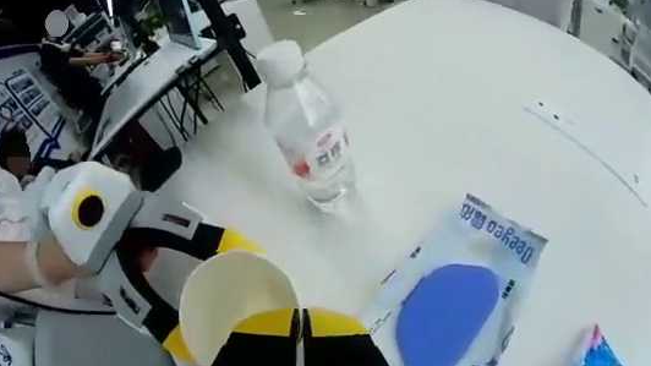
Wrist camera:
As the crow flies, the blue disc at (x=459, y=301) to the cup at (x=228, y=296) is 18.0 centimeters.
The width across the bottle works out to 5.5 centimeters.
